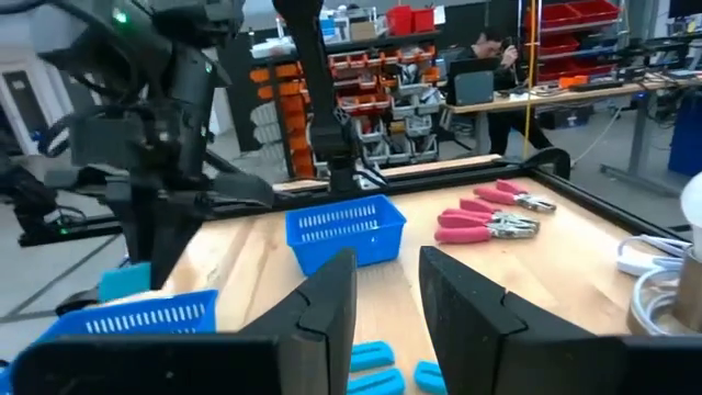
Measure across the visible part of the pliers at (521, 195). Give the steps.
True size ≈ 11.5 cm
Endpoints: (479, 187), (550, 202)
Size in the image = √((550 - 479)² + (202 - 187)²) = 73 px
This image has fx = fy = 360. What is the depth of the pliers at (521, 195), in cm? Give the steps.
Distance from the camera = focal length · true size / size in the image = 360 · 11.5 / 73 = 56.7 cm
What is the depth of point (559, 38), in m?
3.58
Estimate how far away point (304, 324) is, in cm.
6.1
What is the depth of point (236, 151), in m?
3.93
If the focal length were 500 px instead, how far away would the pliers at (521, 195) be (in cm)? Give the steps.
Distance from the camera = focal length · true size / size in the image = 500 · 11.5 / 73 = 78.8 cm
